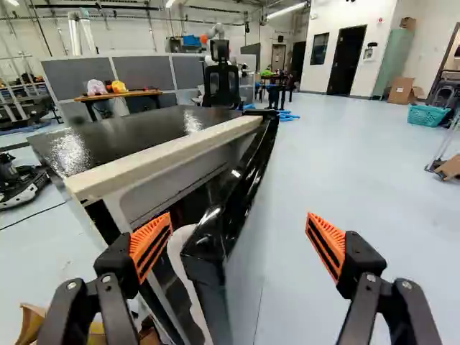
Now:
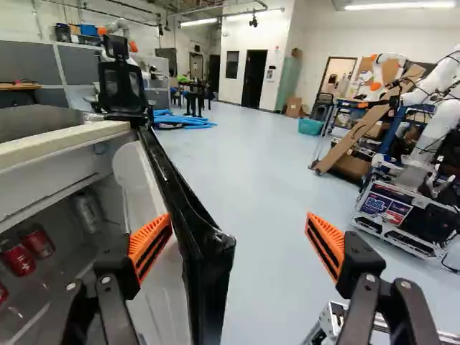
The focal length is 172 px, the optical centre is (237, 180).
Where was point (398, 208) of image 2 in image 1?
out of view
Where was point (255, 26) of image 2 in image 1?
[353, 1]
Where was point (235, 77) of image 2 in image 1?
[322, 62]
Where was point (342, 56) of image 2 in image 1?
out of view
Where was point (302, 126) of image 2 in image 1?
[415, 114]
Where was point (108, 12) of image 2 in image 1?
[204, 20]
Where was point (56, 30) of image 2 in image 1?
[170, 43]
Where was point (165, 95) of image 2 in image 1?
[251, 90]
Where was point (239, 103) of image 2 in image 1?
[325, 92]
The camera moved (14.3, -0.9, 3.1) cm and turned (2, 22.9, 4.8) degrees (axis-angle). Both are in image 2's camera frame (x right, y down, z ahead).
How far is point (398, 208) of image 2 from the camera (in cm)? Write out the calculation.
Match in image 1: out of view, so can't triangulate
Depth by eye ≈ 115.3 cm
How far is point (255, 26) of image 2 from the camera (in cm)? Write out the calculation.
Match in image 1: (353, 1)
Lens distortion: too large to triangulate
Depth by eye ≈ 578.6 cm
